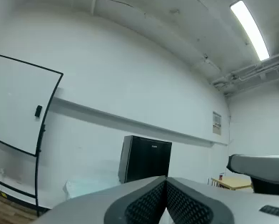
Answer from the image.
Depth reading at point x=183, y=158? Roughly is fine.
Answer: Its depth is about 1.8 m.
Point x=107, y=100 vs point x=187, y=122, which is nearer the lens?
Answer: The nearer one is point x=107, y=100.
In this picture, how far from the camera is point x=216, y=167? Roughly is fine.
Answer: 2.0 m or so.
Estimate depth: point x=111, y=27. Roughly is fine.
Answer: Roughly 1.7 m from the viewpoint.
